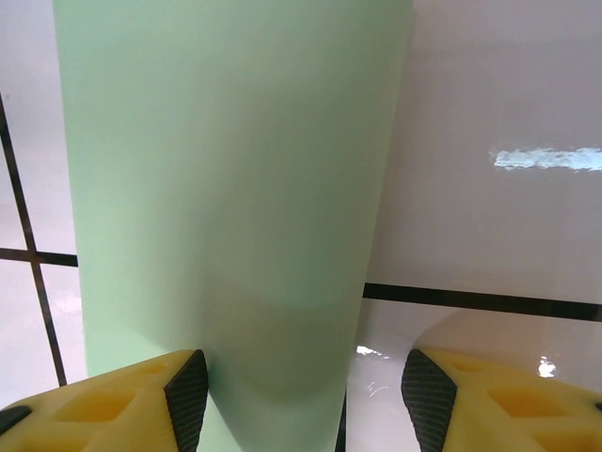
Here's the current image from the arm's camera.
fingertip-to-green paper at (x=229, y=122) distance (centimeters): 6
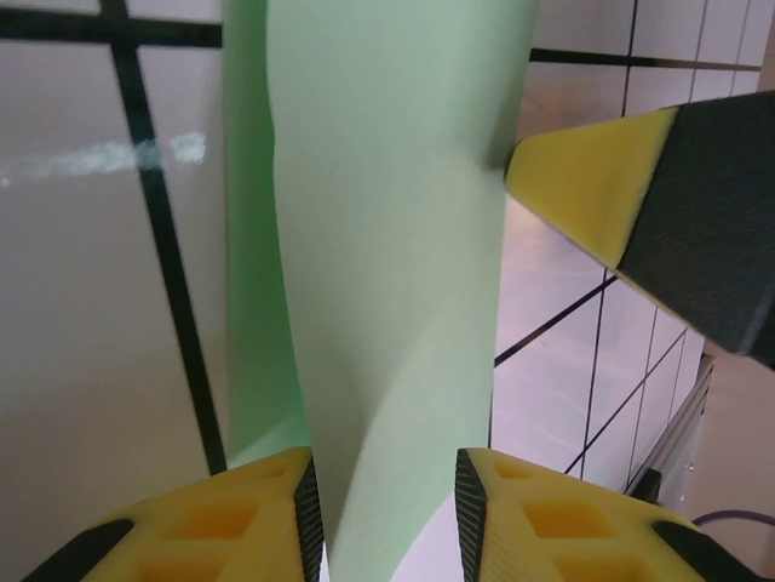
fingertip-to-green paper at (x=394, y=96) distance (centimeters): 8
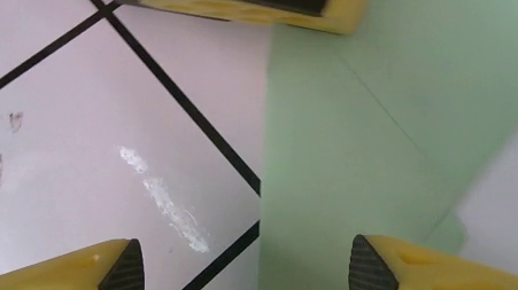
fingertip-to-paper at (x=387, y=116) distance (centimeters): 9
